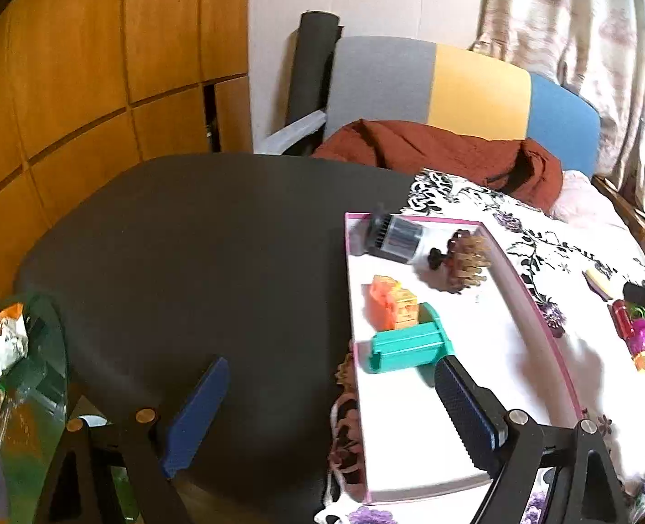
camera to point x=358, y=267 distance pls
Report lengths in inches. 12.0
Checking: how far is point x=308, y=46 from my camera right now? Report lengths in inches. 35.9
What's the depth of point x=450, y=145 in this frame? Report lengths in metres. 0.736
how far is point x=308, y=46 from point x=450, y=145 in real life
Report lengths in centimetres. 71.9
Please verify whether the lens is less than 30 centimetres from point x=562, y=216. Nope
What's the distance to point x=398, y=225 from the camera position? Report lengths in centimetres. 29.1
